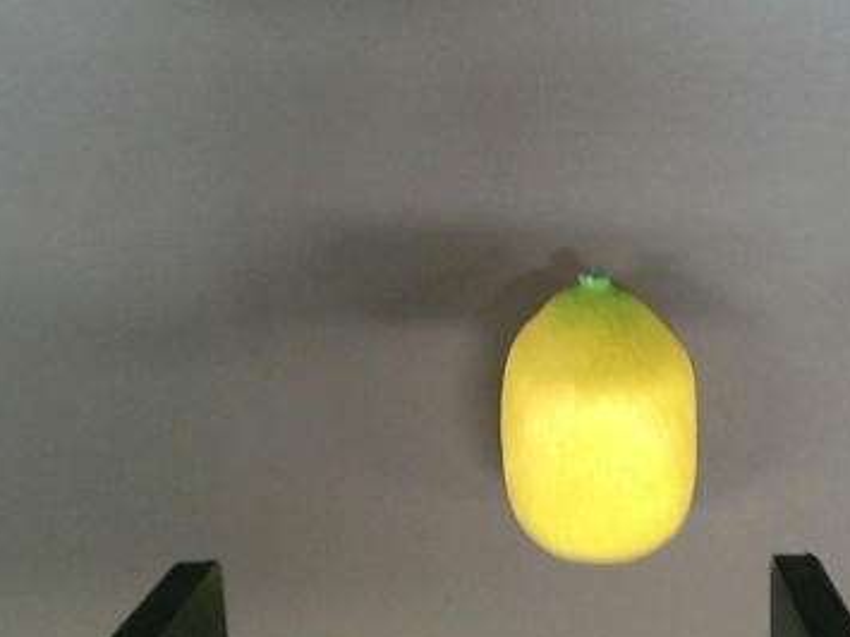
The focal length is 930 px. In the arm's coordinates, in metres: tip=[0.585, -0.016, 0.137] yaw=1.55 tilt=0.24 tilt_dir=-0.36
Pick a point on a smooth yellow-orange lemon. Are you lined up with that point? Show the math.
Smooth yellow-orange lemon: pixel (599, 453)
Where the gripper would land: (549, 316)
Gap right in the picture ≈ 0.016 m
Gap up in the picture ≈ -0.030 m
Picture right, in the arm's axes = (cos(yaw), sin(yaw)) = (cos(1.55), sin(1.55)) = (0.021, 1.000)
Picture up, in the arm's axes = (-sin(yaw), cos(yaw)) = (-1.000, 0.021)
Move = gap right × picture right + gap up × picture up = 0.016 × (0.021, 1.000) + (-0.030) × (-1.000, 0.021) = (0.030, 0.015) m
Goal = tip + move = (0.585, -0.016) + (0.030, 0.015) = (0.615, -0.001) m
Distance to move = √(0.030² + 0.015²) = 0.034 m
Lined up (within 0.02 m)? 0.034 ≥ 0.02, so no
